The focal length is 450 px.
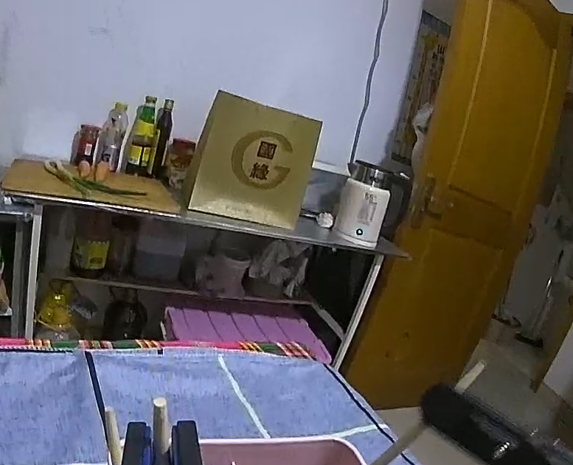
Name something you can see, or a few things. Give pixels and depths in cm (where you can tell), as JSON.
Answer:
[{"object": "metal shelf", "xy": [23, 216], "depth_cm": 89.2}, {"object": "upright chopstick", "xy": [161, 416]}, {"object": "gold bag", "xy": [255, 164], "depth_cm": 113.9}, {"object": "pink utensil holder", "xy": [325, 459], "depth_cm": 25.8}, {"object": "open yellow door", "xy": [487, 186], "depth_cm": 165.5}]

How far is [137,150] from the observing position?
138.7 centimetres

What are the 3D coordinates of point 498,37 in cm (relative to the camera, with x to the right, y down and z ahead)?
(82.5, -73.7, 144.6)

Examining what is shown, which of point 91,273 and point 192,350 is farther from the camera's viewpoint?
point 91,273

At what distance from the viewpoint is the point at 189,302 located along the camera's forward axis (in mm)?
1501

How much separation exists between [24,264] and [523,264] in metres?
3.620

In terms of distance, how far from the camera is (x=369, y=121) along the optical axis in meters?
1.779

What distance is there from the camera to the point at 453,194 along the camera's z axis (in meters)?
1.570

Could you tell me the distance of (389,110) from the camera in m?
1.805

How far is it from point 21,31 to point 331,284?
139.4 centimetres

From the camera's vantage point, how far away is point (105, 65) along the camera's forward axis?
130.1 centimetres

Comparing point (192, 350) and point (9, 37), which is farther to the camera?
point (9, 37)

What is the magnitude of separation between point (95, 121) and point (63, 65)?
21.7 cm

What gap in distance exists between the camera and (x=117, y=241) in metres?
1.367

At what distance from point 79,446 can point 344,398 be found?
13.51 inches

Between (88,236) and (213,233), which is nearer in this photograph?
(88,236)

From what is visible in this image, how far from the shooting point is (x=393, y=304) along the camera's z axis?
159.5cm

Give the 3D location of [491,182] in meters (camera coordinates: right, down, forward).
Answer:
(0.818, -0.224, 1.660)
